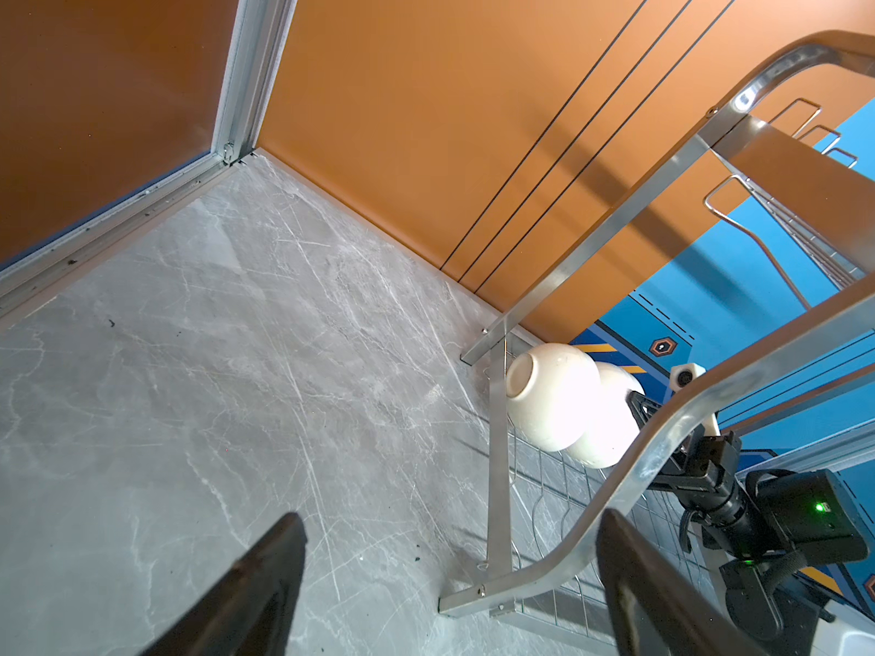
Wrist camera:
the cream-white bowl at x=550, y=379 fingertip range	29.8 centimetres
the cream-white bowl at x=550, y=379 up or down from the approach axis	down
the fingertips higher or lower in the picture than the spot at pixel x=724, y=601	higher
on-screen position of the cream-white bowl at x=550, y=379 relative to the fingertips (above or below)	above
